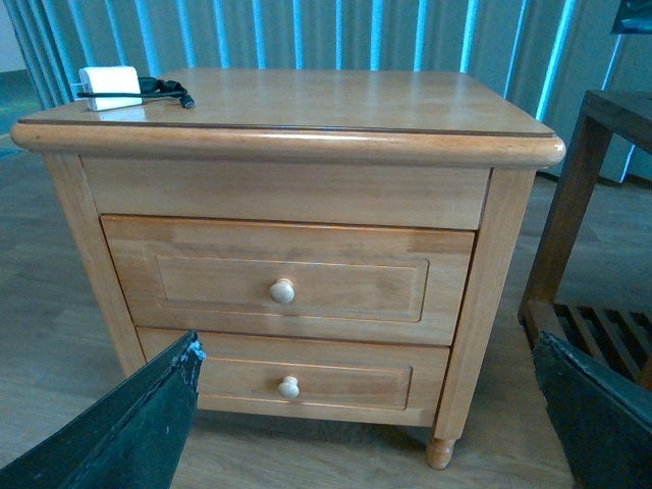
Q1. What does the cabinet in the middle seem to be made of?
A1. Light-coloured wood

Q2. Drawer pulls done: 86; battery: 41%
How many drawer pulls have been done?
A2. 86 drawer pulls

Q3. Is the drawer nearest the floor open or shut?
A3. The drawer nearest the floor is shut.

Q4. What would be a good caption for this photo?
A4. Pale cabinet in front of teal curtains

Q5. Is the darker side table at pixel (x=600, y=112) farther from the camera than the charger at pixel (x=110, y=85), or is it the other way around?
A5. The darker side table lies farther out.

